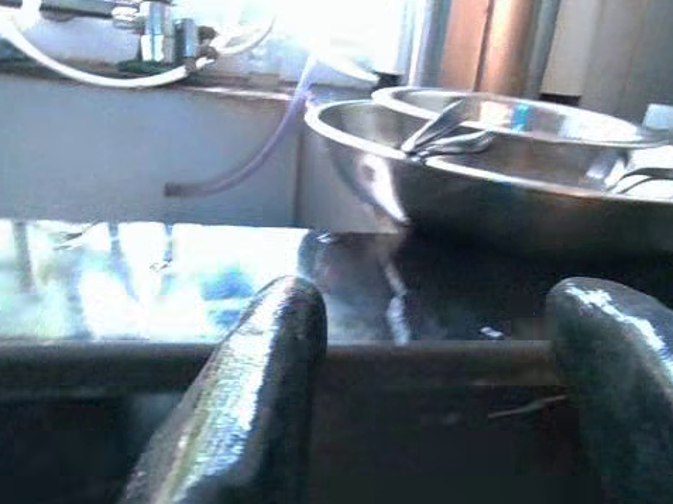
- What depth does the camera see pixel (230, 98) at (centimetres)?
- 58.2 cm
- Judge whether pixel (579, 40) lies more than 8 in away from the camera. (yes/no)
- Yes
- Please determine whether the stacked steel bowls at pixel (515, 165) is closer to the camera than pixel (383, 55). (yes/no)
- Yes
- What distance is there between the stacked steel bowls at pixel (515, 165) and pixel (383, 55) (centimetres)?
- 33.5 cm
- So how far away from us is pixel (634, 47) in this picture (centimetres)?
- 60.6 cm
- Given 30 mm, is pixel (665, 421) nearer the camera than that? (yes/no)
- No
